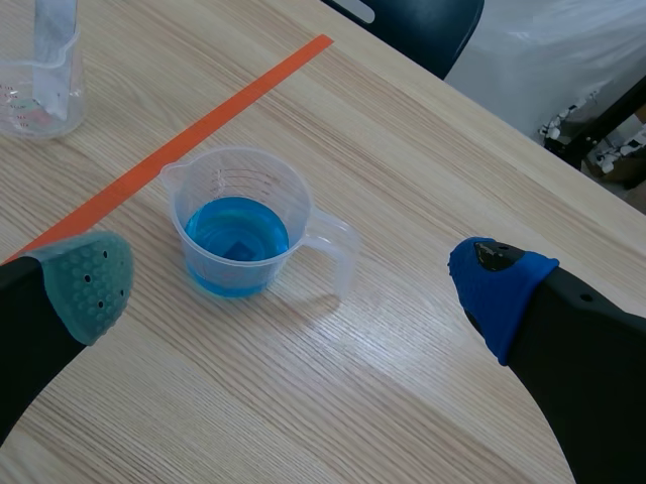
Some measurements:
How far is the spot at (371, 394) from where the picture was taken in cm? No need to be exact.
Approximately 31 cm.
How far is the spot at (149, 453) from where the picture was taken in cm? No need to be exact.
Approximately 25 cm.
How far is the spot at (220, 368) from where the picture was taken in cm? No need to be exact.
Approximately 29 cm.
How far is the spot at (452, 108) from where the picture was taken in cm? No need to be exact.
Approximately 53 cm.
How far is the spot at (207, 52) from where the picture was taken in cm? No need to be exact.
Approximately 44 cm.
